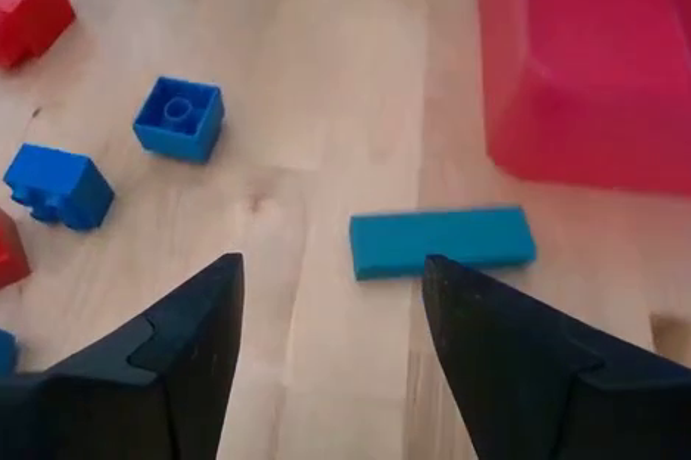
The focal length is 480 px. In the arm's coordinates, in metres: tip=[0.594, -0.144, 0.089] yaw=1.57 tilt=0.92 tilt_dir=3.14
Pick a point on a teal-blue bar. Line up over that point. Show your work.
Teal-blue bar: pixel (442, 242)
Going straight down, the gripper lands at: (311, 372)
Gap right in the picture ≈ 0.053 m
Gap up in the picture ≈ 0.047 m
Picture right, in the arm's axes = (cos(yaw), sin(yaw)) = (cos(1.57), sin(1.57)) = (0.001, 1.000)
Picture up, in the arm's axes = (-sin(yaw), cos(yaw)) = (-1.000, 0.001)
Move = gap right × picture right + gap up × picture up = 0.053 × (0.001, 1.000) + 0.047 × (-1.000, 0.001) = (-0.047, 0.053) m
New position = tip + move = (0.594, -0.144) + (-0.047, 0.053) = (0.547, -0.091) m
Distance to move = √((-0.047)² + 0.053²) = 0.071 m
Lined up before moving (within 0.02 m)? 0.071 ≥ 0.02, so no
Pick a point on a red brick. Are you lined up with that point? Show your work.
Red brick: pixel (18, 14)
Going straight down, the gripper lands at: (311, 372)
Gap right in the picture ≈ -0.152 m
Gap up in the picture ≈ 0.175 m
Picture right, in the arm's axes = (cos(yaw), sin(yaw)) = (cos(1.57), sin(1.57)) = (0.001, 1.000)
Picture up, in the arm's axes = (-sin(yaw), cos(yaw)) = (-1.000, 0.001)
Move = gap right × picture right + gap up × picture up = -0.152 × (0.001, 1.000) + 0.175 × (-1.000, 0.001) = (-0.175, -0.152) m
New position = tip + move = (0.594, -0.144) + (-0.175, -0.152) = (0.419, -0.296) m
Distance to move = √((-0.175)² + (-0.152)²) = 0.232 m
Lined up (within 0.02 m)? 0.232 ≥ 0.02, so no
